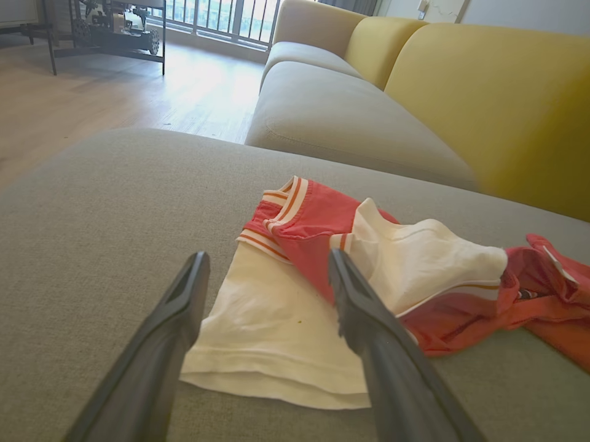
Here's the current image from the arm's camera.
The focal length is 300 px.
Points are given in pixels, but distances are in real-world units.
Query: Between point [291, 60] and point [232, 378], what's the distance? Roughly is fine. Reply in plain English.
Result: It comes to 1825 mm.
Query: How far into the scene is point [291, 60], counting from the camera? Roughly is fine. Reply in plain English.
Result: Maybe 1709 mm.
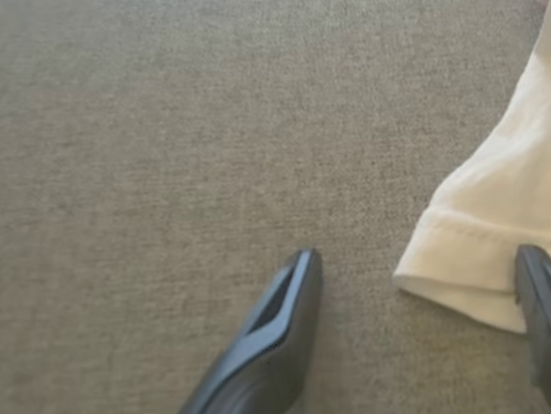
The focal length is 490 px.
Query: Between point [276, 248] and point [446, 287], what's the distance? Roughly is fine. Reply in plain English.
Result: It comes to 39 mm.
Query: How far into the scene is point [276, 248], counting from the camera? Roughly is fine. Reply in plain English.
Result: Maybe 114 mm.
